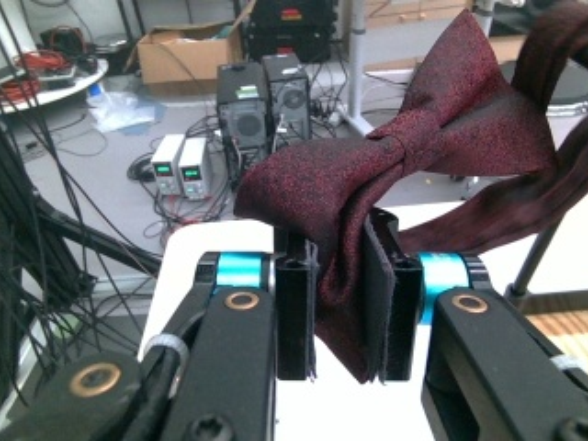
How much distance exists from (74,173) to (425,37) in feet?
5.350

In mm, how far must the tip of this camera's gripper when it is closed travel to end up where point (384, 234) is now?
24

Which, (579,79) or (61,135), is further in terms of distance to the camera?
(61,135)

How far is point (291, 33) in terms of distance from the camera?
247.0cm

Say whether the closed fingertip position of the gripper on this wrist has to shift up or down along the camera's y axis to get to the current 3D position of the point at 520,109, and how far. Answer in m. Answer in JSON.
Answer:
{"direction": "up", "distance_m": 0.035}

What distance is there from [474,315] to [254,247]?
0.969 feet

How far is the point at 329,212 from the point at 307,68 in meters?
2.592

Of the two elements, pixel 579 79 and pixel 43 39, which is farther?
pixel 43 39

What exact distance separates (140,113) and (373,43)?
126.9cm

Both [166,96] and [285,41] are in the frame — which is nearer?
[166,96]

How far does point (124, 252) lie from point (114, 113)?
4.534ft

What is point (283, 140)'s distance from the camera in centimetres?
151.2

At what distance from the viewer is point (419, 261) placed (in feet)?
0.261

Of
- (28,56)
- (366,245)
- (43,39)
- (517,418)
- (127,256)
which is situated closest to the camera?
(517,418)

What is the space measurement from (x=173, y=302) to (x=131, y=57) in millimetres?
2630

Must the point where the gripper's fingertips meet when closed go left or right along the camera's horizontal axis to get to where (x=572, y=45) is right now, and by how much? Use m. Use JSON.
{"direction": "right", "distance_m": 0.065}

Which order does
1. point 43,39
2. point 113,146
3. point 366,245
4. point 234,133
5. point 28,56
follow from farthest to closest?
point 43,39 → point 28,56 → point 113,146 → point 234,133 → point 366,245

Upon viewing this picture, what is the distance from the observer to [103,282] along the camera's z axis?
1.153 meters

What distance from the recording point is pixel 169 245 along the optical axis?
364 mm

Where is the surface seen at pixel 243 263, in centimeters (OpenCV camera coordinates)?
(-1.1, 0.9, 8.4)

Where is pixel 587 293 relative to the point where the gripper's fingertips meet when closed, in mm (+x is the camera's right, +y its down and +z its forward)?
(168, 37, 126)

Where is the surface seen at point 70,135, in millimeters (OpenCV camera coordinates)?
(-1143, -437, 2031)

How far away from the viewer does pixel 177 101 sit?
88.36 inches

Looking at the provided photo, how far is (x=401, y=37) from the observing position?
166.2 centimetres

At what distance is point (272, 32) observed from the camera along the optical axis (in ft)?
8.053

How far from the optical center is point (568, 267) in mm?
294

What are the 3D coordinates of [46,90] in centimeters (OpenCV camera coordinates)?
(-131.4, -68.9, 210.5)
